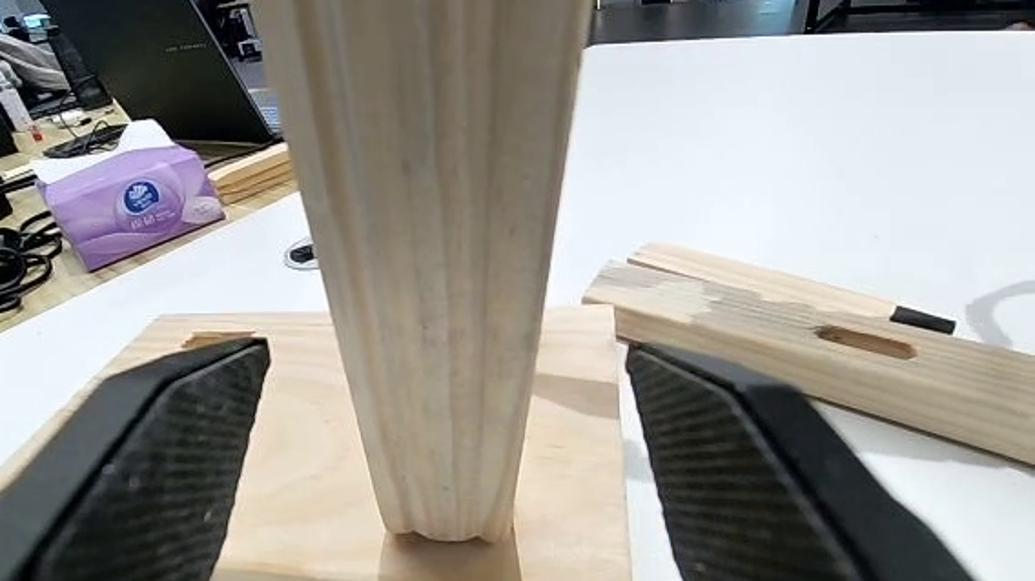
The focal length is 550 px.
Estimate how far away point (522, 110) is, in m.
0.071
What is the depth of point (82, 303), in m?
0.410
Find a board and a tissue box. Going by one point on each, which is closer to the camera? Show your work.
Board: at (308, 561), depth ≈ 15.6 cm
Tissue box: at (121, 203), depth ≈ 45.3 cm
Comparison: 15.6 < 45.3
Closer to the camera: board
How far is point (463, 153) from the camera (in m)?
0.075
